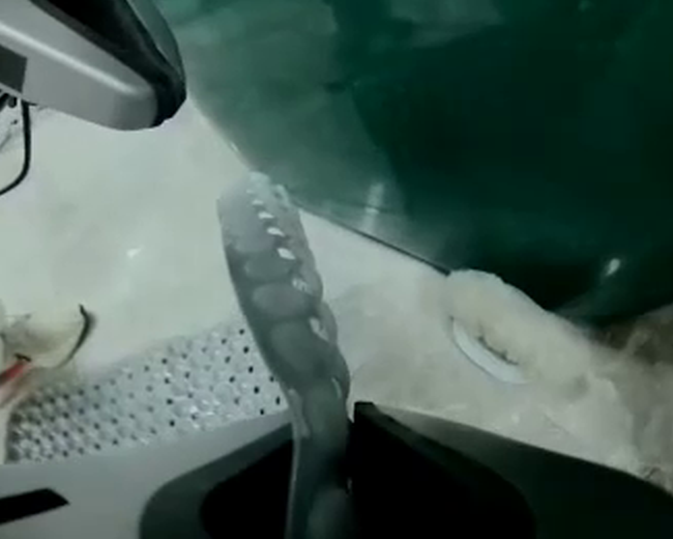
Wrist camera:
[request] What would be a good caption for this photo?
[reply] A robot gripper holds up a bumpy, translucent strip over a pale surface beside a dark green area.
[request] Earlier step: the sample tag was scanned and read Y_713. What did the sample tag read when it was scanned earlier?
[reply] It read Y_713.
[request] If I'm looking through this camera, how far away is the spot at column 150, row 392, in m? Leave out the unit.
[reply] 0.351
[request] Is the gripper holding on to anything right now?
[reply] Yes, it has hold of a long, greyish, translucent strip with a row of pale bumps along it.
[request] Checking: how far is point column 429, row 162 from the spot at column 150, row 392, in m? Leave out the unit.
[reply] 0.425
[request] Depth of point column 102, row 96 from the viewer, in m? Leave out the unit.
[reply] 0.096
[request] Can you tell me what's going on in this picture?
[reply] A dark gripper at the bottom holds a long, bumpy grey strip upright, with a pale surface, a perforated patch and a glossy dark green area behind it.
